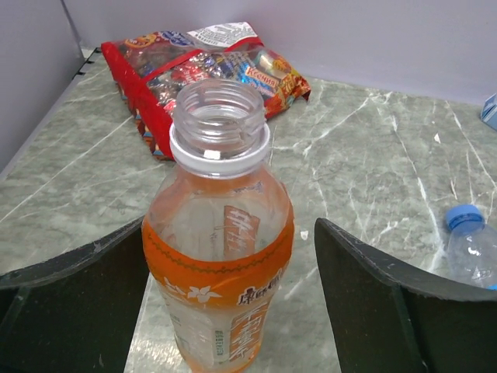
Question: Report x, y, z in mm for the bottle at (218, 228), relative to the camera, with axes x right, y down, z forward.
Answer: (-10, 15, 110)

